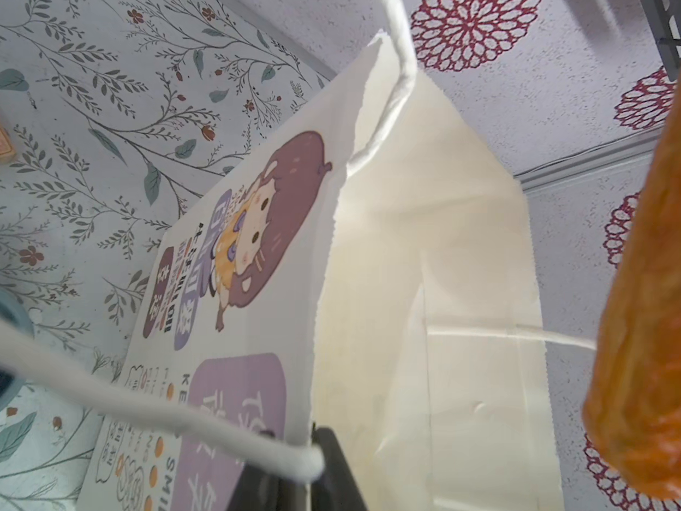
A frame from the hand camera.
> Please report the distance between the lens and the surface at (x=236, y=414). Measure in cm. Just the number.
12
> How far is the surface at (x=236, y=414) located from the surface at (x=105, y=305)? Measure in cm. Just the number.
23
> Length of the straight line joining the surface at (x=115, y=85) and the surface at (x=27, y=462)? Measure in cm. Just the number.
30
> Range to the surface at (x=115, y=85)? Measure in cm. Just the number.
32
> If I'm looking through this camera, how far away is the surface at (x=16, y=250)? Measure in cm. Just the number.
25
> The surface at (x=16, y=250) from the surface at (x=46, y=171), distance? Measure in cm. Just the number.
6
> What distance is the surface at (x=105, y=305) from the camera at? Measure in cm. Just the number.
28
